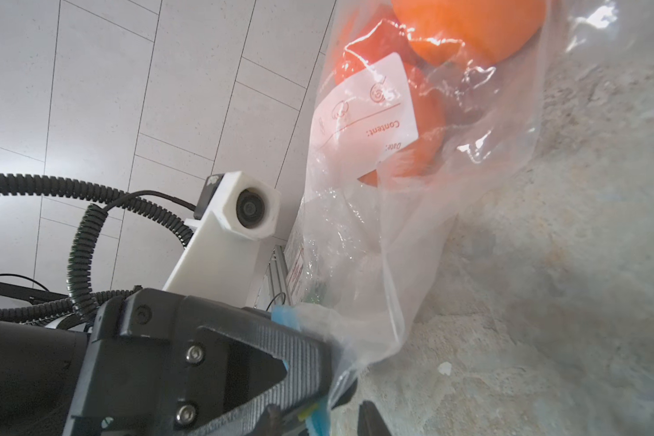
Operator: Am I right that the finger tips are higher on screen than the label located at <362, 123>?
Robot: no
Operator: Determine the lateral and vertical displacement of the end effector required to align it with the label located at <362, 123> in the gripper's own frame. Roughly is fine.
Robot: right 2 cm and up 6 cm
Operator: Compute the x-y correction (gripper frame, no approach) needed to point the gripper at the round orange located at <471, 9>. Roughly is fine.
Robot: right 7 cm and up 12 cm
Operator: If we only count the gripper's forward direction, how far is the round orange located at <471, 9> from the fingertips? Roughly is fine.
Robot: 12 cm
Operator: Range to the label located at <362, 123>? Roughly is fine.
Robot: 18 cm
